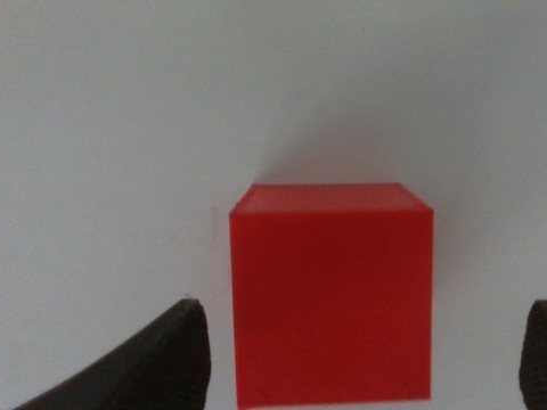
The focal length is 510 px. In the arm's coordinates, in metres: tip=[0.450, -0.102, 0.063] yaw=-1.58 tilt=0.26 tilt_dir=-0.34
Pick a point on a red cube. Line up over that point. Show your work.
Red cube: at (332, 293)
Where the gripper would land: (359, 339)
Offset right in the image ≈ -0.007 m
Offset up in the image ≈ 0.011 m
Image right, in the arm's axes = (cos(yaw), sin(yaw)) = (cos(-1.58), sin(-1.58)) = (-0.009, -1.000)
Image up, in the arm's axes = (-sin(yaw), cos(yaw)) = (1.000, -0.009)
Move = offset right × image right + offset up × image up = -0.007 × (-0.009, -1.000) + 0.011 × (1.000, -0.009) = (0.011, 0.007) m
Goal = tip + move = (0.450, -0.102) + (0.011, 0.007) = (0.461, -0.095) m
Distance to move = √(0.011² + 0.007²) = 0.013 m
Already lined up (within 0.02 m)? 0.013 < 0.02, so yes
